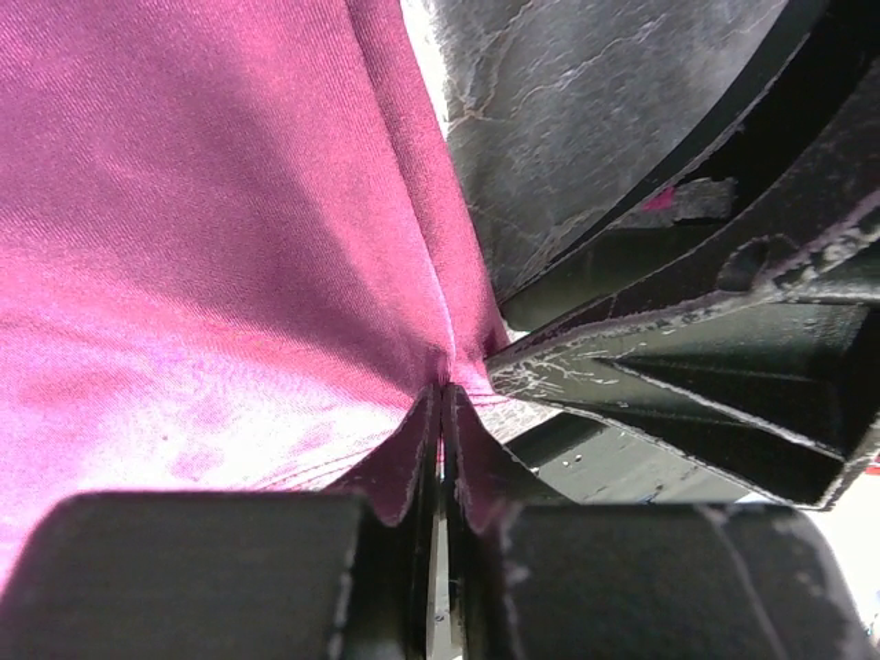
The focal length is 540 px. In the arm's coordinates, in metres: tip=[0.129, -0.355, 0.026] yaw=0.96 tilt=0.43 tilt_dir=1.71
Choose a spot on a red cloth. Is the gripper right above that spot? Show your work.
Red cloth: at (242, 274)
Spot straight below the gripper: (433, 382)
Error right in the image ≈ -0.044 m
Error up in the image ≈ 0.041 m
Image right, in the arm's axes = (cos(yaw), sin(yaw)) = (cos(0.96), sin(0.96)) = (0.574, 0.819)
Image up, in the arm's axes = (-sin(yaw), cos(yaw)) = (-0.819, 0.574)
Move = error right * image right + error up * image up = -0.044 * (0.574, 0.819) + 0.041 * (-0.819, 0.574) = (-0.059, -0.013) m
New position = tip + move = (0.129, -0.355) + (-0.059, -0.013) = (0.070, -0.368) m
Length of the move = sqrt((-0.059)^2 + (-0.013)^2) = 0.060 m
Lined up (within 0.02 m)? 0.060 >= 0.02, so no
